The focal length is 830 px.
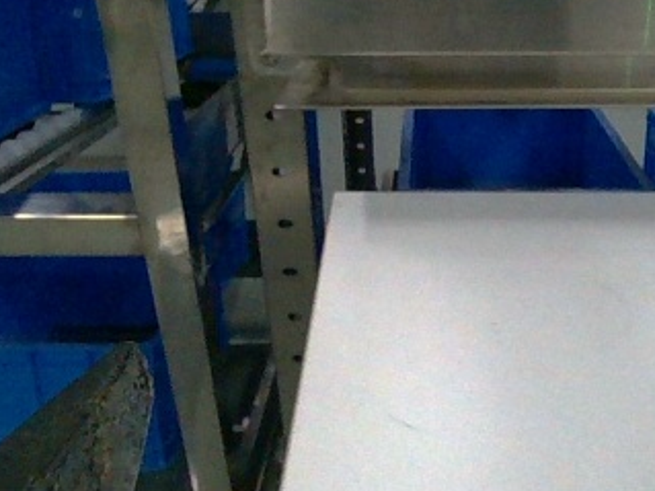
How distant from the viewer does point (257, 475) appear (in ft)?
3.17

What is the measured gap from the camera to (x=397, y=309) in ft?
1.52

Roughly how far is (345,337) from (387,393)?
0.152ft

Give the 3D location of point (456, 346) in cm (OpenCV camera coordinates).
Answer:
(6.8, 5.2, 43.3)

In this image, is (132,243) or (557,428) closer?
(557,428)

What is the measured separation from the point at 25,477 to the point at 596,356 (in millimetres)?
377

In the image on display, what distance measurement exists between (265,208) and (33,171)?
0.29 m

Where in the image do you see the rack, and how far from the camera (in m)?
(165, 44), 0.614 m

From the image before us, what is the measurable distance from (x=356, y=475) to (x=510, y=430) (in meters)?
0.07

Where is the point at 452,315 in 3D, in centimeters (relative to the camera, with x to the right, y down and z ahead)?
(6.9, 3.8, 45.4)

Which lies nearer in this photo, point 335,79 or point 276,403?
point 335,79

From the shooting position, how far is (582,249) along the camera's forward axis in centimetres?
49.4

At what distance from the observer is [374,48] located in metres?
0.46

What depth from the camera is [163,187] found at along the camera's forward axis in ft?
2.19

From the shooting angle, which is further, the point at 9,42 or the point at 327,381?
the point at 9,42

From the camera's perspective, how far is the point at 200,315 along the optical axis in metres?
0.74

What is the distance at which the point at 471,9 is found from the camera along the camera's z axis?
0.44 metres

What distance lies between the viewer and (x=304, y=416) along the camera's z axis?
40.4cm
